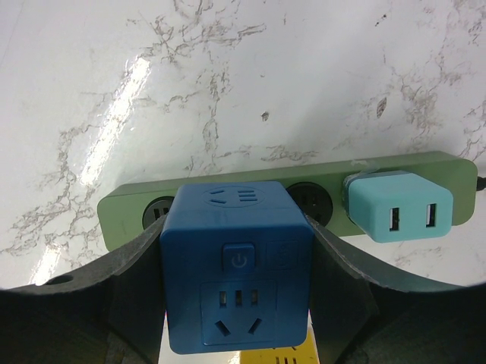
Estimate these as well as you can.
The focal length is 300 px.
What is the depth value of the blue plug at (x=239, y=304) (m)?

0.118 meters

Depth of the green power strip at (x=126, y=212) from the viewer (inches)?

7.8 inches

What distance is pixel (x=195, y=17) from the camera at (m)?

0.192 meters

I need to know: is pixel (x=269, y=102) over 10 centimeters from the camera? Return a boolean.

true

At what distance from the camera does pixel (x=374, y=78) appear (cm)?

20.0 centimeters

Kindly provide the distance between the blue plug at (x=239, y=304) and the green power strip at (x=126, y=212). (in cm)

11.3 centimeters

